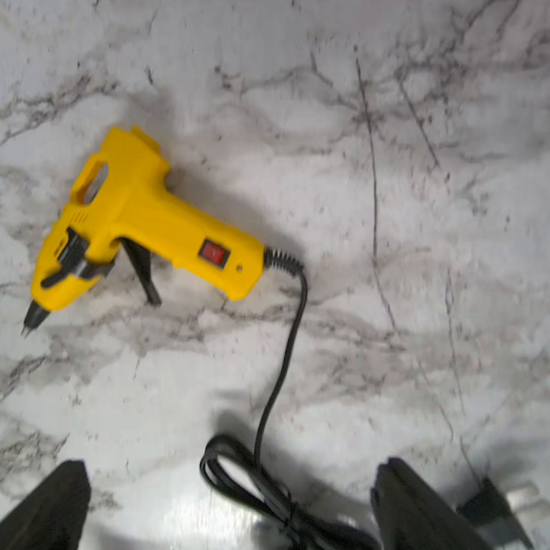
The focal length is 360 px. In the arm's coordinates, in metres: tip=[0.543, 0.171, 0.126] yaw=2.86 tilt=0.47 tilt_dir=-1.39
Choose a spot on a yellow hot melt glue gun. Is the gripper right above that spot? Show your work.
Yellow hot melt glue gun: at (133, 216)
Where the gripper would land: (278, 370)
Gap right in the picture ~ -0.073 m
Gap up in the picture ~ 0.078 m
Picture right, in the arm's axes = (cos(yaw), sin(yaw)) = (cos(2.86), sin(2.86)) = (-0.961, 0.278)
Picture up, in the arm's axes = (-sin(yaw), cos(yaw)) = (-0.278, -0.961)
Move = gap right * picture right + gap up * picture up = -0.073 * (-0.961, 0.278) + 0.078 * (-0.278, -0.961) = (0.048, -0.095) m
New position = tip + move = (0.543, 0.171) + (0.048, -0.095) = (0.591, 0.076) m
Distance to move = sqrt(0.048**2 + (-0.095)**2) = 0.106 m
Lined up (within 0.02 m)? 0.106 >= 0.02, so no
